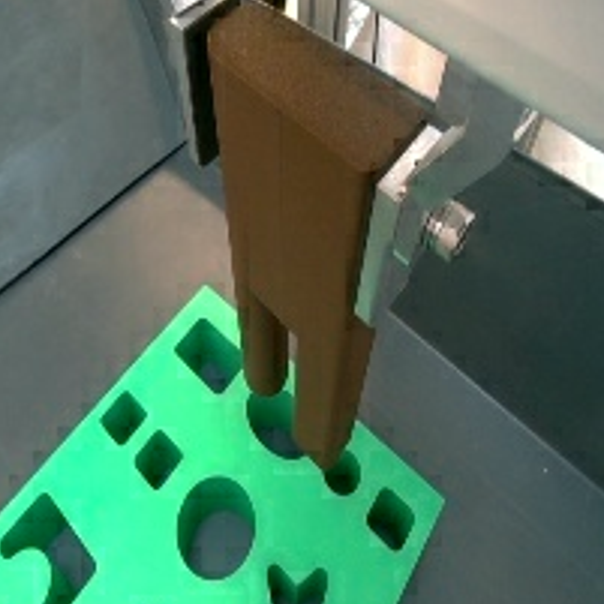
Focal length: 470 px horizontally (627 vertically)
> Measure the point at 169,163 to the point at 154,133, straight line. Use inches.
~1.3 in
> Depth estimate for the point at 169,163, please. Use inches.
~21.8 in
> Depth comparison between the point at 13,34 and the point at 154,133: which is farther?
the point at 154,133
> The point at 440,178 vs the point at 512,289, which is nearer the lens?
the point at 440,178
